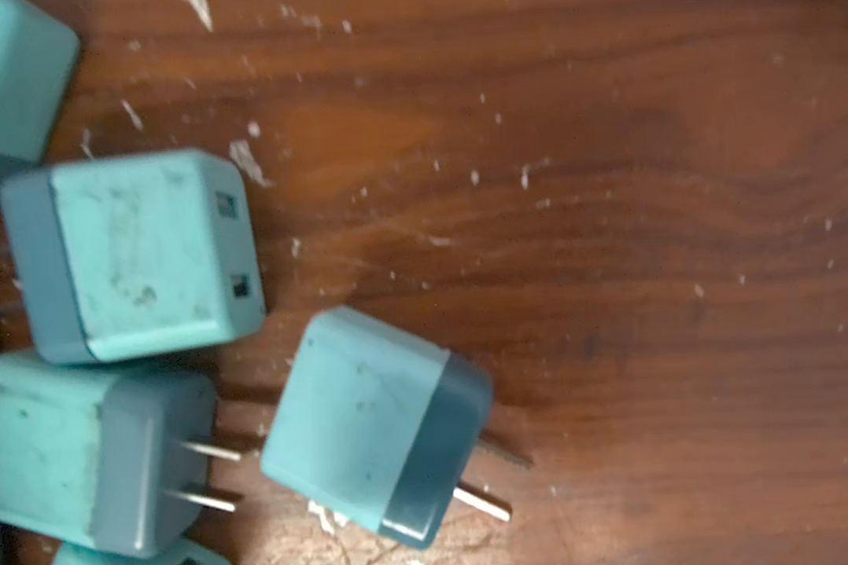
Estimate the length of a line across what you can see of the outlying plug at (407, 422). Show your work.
True size ≈ 4.1 cm
Edge pixels: (363, 525), (440, 347)
Apparent size = sqrt((440 - 363)^2 + (525 - 347)^2) = 194 px
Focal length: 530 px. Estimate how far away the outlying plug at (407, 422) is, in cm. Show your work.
Depth = focal length * true size / apparent size = 530 * 4.1 / 194 = 11.2 cm
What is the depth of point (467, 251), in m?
0.140
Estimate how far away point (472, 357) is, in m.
0.145
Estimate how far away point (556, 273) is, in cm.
13.9
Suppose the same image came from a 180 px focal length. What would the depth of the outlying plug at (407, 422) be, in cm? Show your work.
Depth = focal length * true size / apparent size = 180 * 4.1 / 194 = 3.8 cm
